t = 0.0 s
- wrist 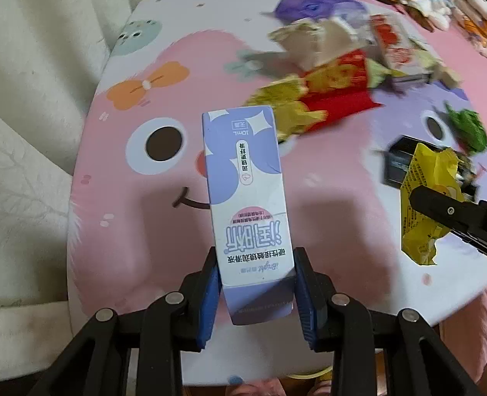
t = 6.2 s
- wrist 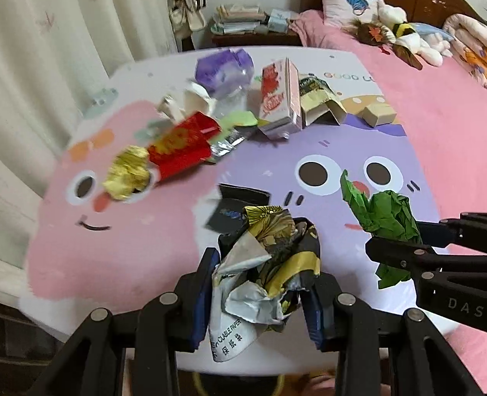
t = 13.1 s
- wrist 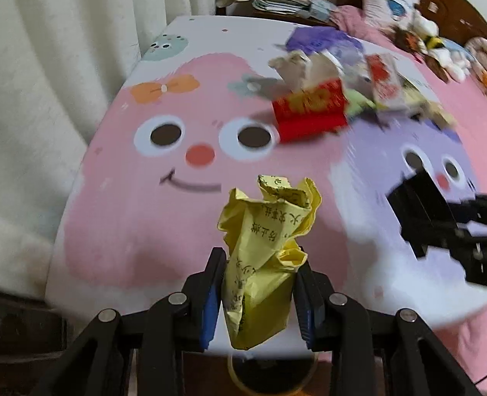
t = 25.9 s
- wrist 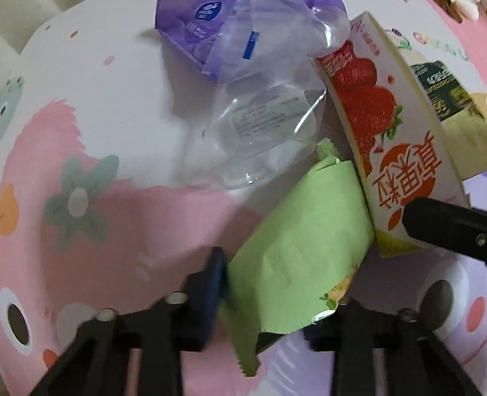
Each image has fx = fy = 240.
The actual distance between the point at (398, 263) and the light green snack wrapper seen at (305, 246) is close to 3 inches.
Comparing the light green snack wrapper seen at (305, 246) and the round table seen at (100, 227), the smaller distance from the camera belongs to the light green snack wrapper.
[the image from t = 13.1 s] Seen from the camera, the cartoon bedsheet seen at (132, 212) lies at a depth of 9 inches.
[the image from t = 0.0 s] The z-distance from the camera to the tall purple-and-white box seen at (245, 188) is 4 inches.
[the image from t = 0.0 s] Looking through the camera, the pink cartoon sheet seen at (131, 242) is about 8 inches away.
